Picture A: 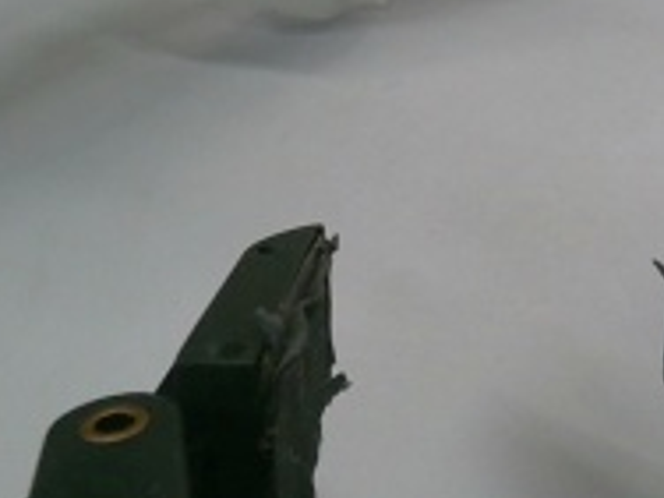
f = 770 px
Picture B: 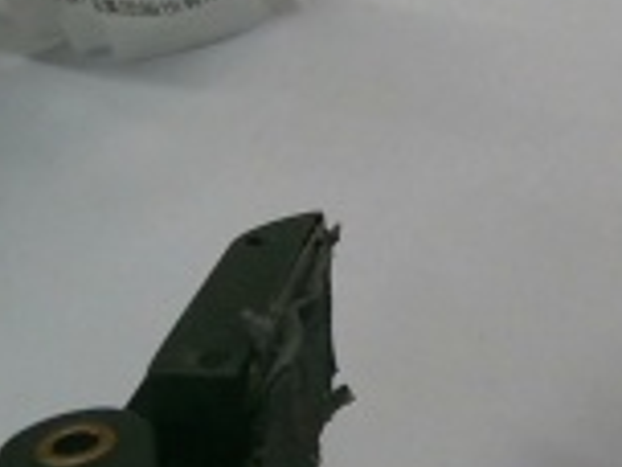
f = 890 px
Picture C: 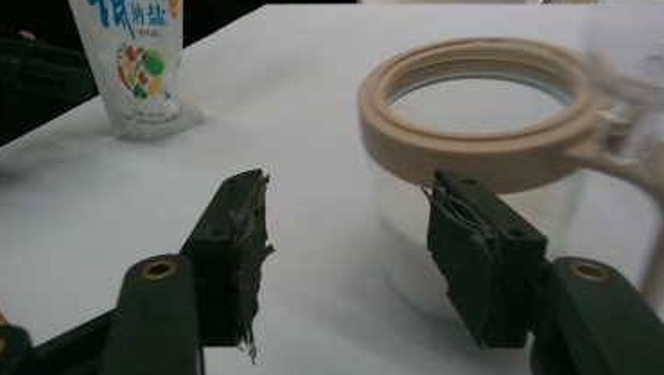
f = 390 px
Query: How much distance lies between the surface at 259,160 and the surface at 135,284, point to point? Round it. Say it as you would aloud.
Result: Twenty-three centimetres
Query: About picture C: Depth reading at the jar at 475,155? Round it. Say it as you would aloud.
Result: Eleven centimetres
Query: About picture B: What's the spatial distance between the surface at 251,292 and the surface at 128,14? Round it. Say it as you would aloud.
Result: Nineteen centimetres
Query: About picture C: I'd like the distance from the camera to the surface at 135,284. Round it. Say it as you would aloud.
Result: Six centimetres
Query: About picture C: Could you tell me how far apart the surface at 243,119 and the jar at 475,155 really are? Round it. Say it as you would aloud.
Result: Twenty-six centimetres
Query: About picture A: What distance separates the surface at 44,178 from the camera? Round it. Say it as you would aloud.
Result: Twenty-four centimetres
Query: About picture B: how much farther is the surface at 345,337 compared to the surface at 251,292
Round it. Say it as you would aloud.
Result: Eight centimetres
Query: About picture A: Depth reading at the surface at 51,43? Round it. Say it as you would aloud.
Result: Thirty centimetres
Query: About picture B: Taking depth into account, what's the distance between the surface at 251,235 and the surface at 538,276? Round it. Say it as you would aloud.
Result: Eight centimetres
